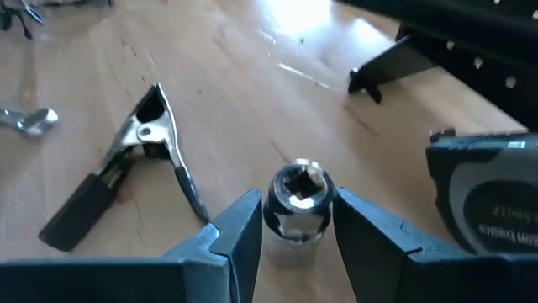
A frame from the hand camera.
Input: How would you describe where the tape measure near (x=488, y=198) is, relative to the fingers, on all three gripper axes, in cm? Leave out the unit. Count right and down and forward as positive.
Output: (6.9, -0.5, -0.8)
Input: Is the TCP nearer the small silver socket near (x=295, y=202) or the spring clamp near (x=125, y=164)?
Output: small silver socket
